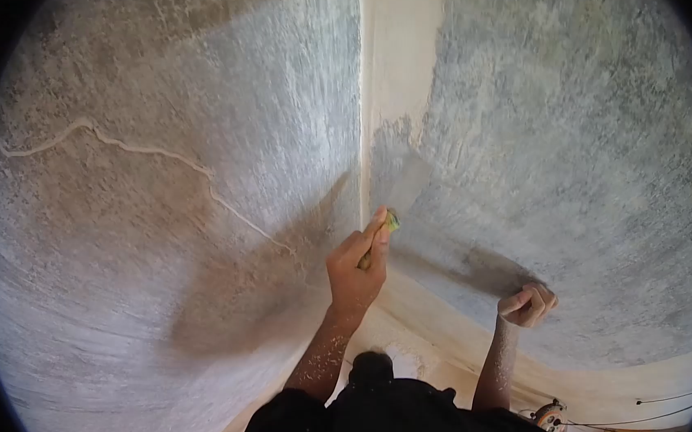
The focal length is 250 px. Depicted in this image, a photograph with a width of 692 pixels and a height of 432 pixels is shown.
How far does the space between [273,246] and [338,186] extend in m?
0.13

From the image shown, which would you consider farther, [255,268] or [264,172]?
[255,268]

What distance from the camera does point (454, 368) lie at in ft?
4.08

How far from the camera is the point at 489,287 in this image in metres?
0.41

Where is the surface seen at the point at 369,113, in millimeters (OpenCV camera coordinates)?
(28, -129, 298)

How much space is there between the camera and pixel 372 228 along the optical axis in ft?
1.02

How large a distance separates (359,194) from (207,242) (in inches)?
12.29

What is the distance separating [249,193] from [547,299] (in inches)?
15.90

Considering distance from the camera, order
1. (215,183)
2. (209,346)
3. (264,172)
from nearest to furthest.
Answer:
1. (215,183)
2. (264,172)
3. (209,346)

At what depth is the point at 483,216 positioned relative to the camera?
29.7 cm

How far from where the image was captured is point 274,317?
0.47 m

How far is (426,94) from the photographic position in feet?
0.74

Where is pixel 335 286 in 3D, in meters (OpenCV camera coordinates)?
(-0.013, 0.090, 0.311)

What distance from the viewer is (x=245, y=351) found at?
450mm

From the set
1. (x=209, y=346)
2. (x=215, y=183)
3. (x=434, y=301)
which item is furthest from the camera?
(x=434, y=301)

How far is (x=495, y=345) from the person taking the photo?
35.5 centimetres

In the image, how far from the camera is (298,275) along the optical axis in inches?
17.78

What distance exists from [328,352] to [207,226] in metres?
0.26

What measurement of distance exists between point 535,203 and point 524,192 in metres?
0.02

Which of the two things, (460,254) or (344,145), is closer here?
(344,145)

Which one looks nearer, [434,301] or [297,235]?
[297,235]

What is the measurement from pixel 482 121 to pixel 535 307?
0.26 metres

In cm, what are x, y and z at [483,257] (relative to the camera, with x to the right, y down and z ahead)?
(22.0, 6.4, 35.5)
